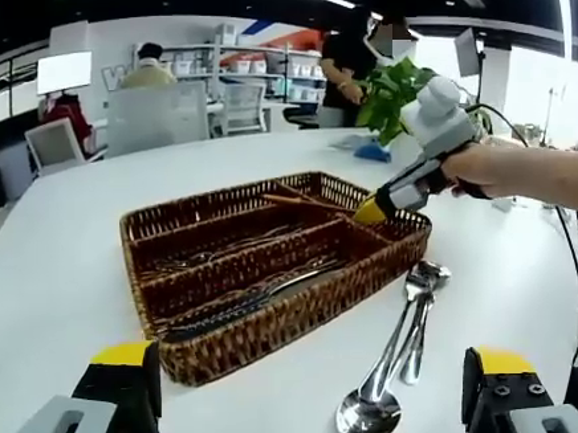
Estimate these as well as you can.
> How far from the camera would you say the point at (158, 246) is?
~305 millimeters
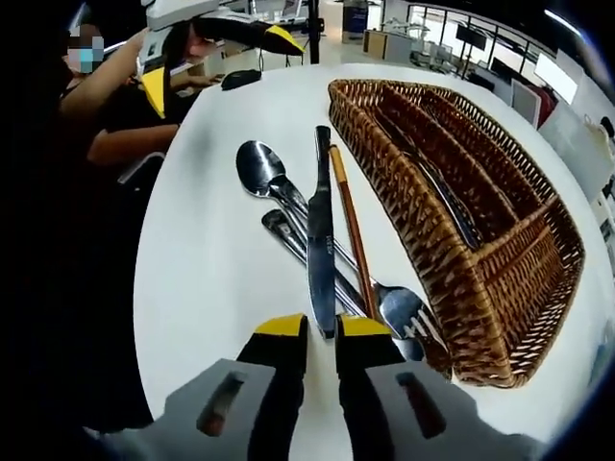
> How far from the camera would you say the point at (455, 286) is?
~97 millimeters
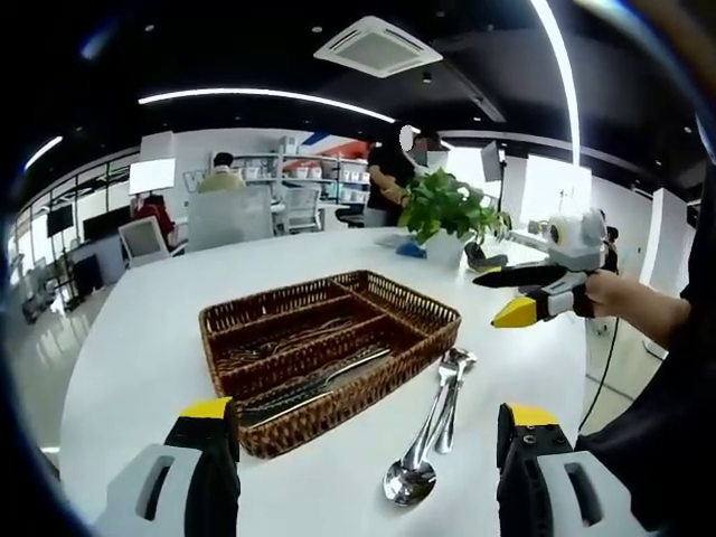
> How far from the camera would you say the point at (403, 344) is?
~337 millimeters
